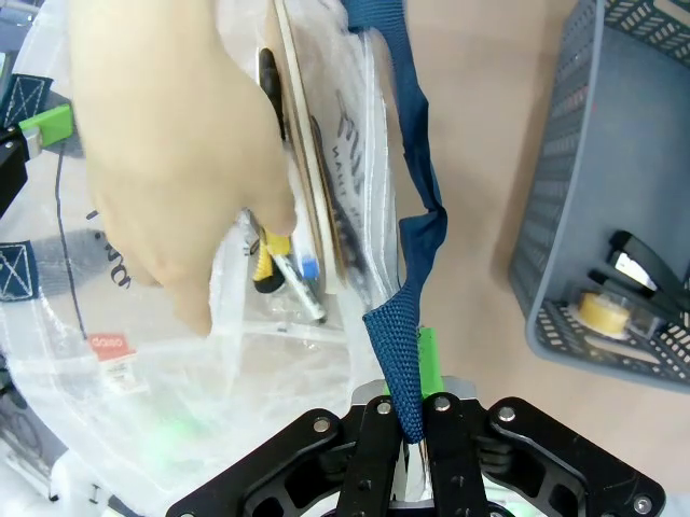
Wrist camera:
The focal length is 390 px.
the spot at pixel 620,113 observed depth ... 275 mm
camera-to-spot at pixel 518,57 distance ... 293 mm
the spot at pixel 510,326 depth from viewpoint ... 338 mm
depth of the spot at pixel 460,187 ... 325 mm
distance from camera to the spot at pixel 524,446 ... 85 mm
